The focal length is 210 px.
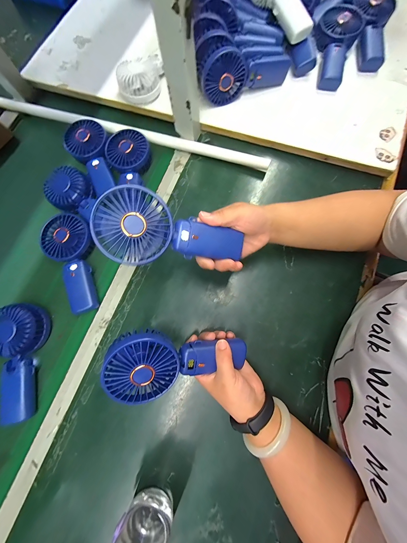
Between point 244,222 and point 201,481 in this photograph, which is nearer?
point 244,222

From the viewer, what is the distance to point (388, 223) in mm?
301

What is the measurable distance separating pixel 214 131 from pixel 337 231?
0.322m

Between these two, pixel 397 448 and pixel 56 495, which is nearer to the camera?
pixel 397 448

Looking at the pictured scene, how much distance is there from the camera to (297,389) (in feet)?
1.110

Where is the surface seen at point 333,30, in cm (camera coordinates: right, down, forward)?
(26.7, -49.7, 43.5)

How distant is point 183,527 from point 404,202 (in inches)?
21.32

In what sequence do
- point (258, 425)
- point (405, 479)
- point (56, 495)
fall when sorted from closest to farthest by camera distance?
1. point (405, 479)
2. point (258, 425)
3. point (56, 495)

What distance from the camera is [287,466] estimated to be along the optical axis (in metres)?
0.264

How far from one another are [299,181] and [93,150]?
0.426m

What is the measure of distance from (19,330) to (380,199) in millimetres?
598

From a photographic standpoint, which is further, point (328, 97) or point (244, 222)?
point (328, 97)

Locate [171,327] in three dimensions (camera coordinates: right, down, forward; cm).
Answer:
(-5.6, 9.8, 36.8)

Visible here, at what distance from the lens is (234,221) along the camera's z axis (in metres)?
0.273

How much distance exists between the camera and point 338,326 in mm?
356

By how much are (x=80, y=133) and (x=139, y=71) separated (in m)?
0.166

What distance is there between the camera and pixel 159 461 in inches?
12.80

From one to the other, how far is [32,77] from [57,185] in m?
0.312

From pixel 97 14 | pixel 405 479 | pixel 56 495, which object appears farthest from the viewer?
pixel 97 14

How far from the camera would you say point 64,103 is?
1.634ft

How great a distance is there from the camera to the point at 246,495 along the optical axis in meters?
0.302

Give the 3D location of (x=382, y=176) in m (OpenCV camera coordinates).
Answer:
(0.347, -0.185, 0.409)

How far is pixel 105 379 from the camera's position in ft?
0.770
